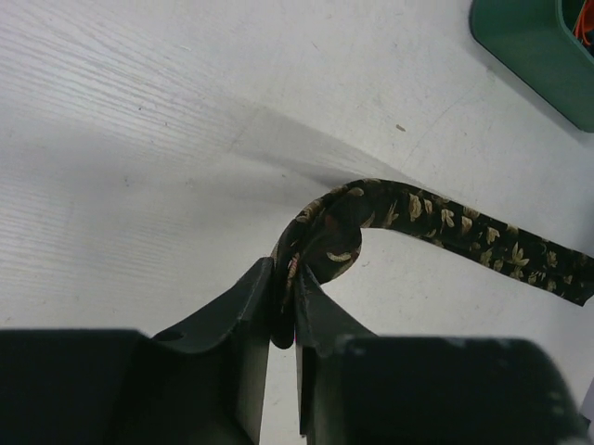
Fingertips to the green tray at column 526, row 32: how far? That's about 0.30 m.
